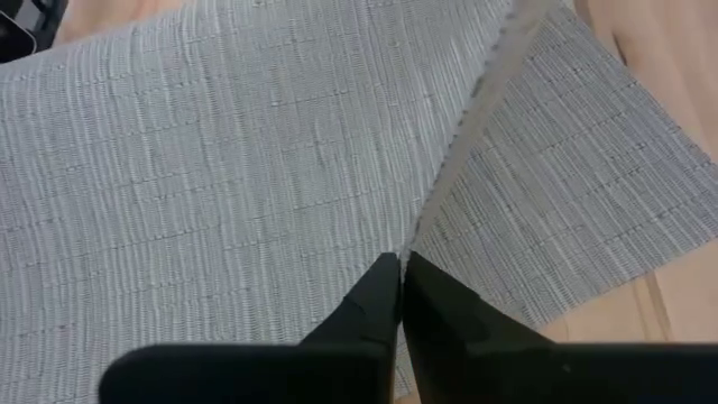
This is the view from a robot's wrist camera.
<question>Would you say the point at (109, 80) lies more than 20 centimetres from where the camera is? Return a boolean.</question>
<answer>true</answer>
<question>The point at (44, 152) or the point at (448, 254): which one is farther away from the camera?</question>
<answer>point at (44, 152)</answer>
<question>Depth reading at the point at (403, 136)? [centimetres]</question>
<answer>20.5</answer>
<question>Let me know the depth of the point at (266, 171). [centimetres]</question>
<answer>20.8</answer>
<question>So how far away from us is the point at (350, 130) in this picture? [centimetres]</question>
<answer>20.9</answer>
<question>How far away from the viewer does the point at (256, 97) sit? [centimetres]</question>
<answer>22.4</answer>
